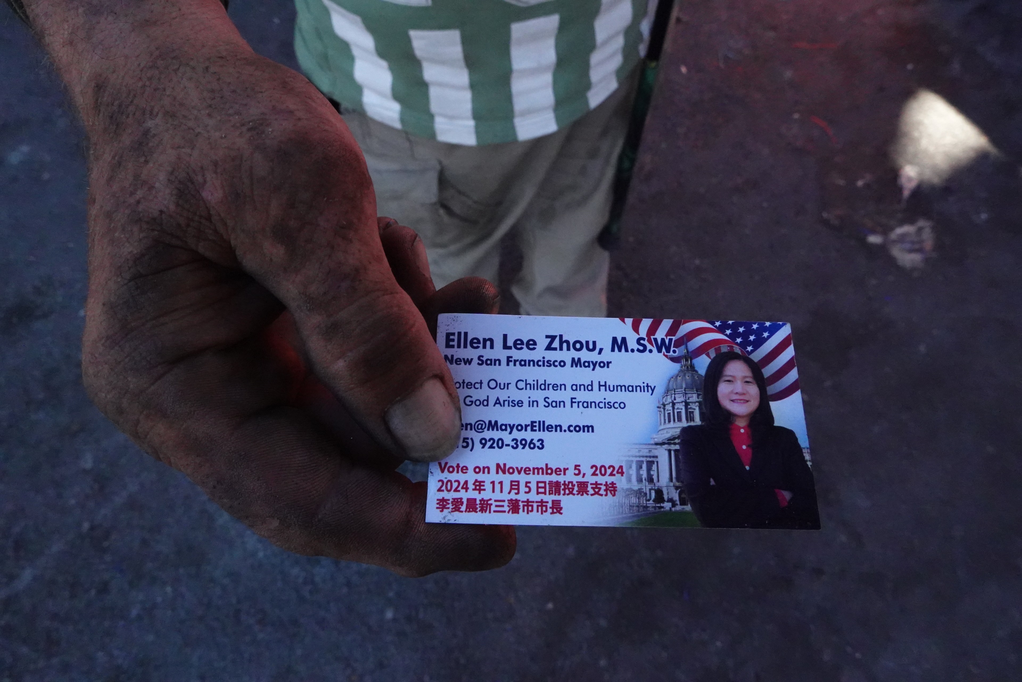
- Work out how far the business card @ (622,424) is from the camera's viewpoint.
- Around 18.1 cm.
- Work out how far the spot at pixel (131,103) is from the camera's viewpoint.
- Around 16.2 cm.
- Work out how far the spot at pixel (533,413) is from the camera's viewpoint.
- Around 18.1 cm.
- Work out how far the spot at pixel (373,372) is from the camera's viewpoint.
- Around 15.9 cm.
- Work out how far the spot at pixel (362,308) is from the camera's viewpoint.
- Around 15.7 cm.
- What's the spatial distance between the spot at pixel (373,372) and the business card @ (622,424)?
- Around 6.0 cm, point to point.
